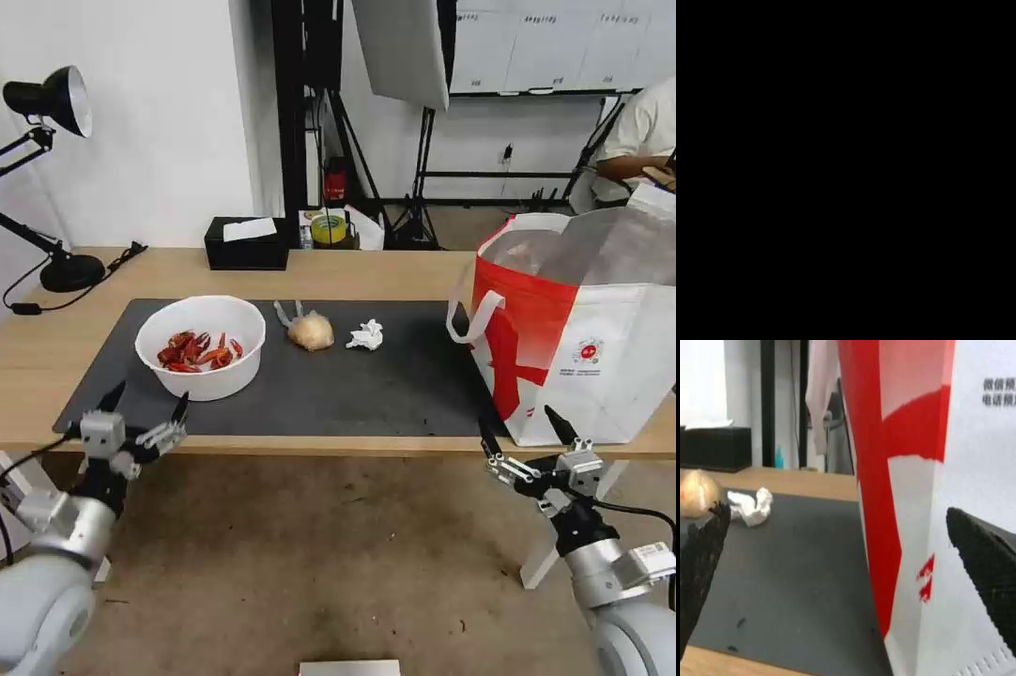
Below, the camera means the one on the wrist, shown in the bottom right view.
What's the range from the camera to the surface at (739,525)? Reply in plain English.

Close to 42.1 centimeters.

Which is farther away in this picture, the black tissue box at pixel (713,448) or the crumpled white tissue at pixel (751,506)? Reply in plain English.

The black tissue box, I'd say.

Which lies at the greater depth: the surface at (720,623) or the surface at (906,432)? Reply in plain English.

That would be the surface at (720,623).

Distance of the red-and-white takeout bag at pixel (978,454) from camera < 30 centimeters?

Yes.

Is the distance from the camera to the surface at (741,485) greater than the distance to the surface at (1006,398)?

Yes.

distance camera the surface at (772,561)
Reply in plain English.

Approximately 34.3 centimeters.

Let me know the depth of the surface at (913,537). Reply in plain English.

The camera is 17.2 centimeters from the surface at (913,537).

